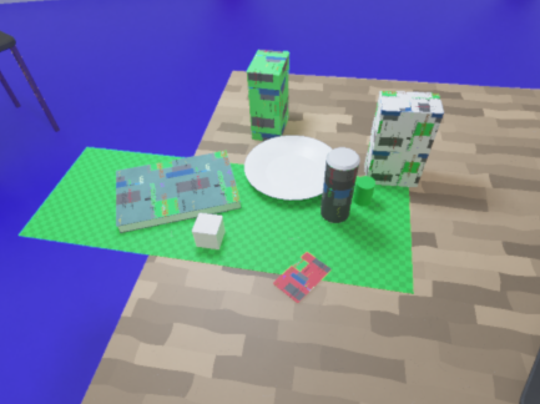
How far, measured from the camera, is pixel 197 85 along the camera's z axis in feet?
7.53

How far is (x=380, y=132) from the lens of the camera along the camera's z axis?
26.69 inches

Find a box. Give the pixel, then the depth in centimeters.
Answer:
[268, 94], 78.4 centimeters

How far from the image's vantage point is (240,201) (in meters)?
0.71

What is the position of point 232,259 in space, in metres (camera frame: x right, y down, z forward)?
(-0.063, 0.098, 0.646)

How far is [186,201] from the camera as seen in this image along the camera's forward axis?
71.8 cm

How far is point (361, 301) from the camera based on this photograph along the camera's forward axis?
586 mm

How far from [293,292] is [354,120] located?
48.5 centimetres

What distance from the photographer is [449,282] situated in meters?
0.60

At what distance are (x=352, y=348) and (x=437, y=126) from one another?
38.8 centimetres

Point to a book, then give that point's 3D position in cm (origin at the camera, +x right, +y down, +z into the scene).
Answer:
(175, 191), at (-18.0, -1.9, 73.8)

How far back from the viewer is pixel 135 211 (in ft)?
2.31

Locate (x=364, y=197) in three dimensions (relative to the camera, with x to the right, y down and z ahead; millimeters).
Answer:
(173, -7, 707)

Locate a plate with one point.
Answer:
[288, 167]

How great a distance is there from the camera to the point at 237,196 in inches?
28.49

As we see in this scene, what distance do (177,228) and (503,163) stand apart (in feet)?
2.17
